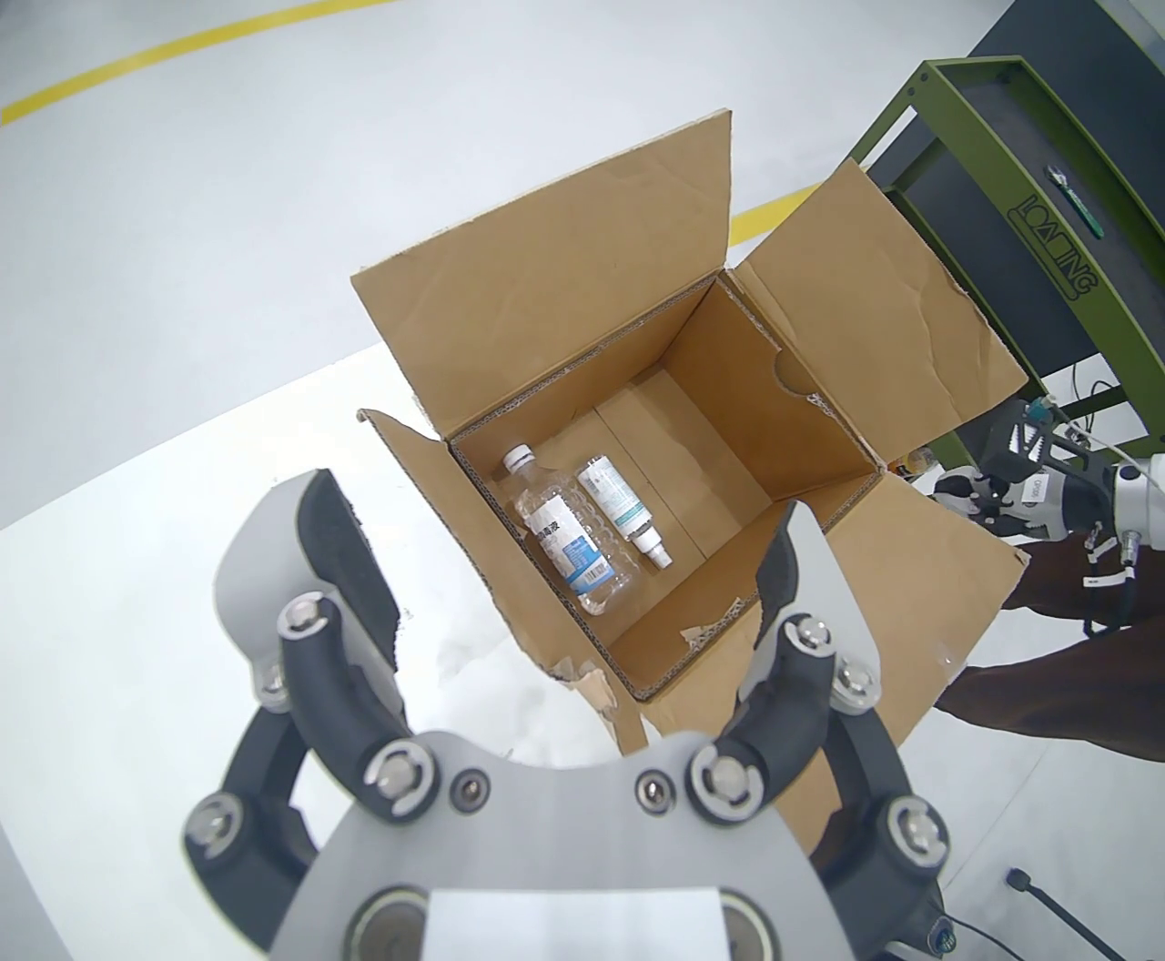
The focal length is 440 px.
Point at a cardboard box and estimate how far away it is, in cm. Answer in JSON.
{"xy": [756, 399], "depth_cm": 45.0}
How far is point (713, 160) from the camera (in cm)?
32.6
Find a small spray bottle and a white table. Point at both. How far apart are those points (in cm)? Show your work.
Small spray bottle: at (623, 510), depth ≈ 45.8 cm
White table: at (136, 545), depth ≈ 39.5 cm
Gap across the image ≈ 47.6 cm
Depth gap = 45.8 − 39.5 = 6.3 cm
Distance = √(gap across the image² + depth gap²) = √(47.6² + 6.3²) = 48.0 cm
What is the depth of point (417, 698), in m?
0.41
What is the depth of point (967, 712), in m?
0.79
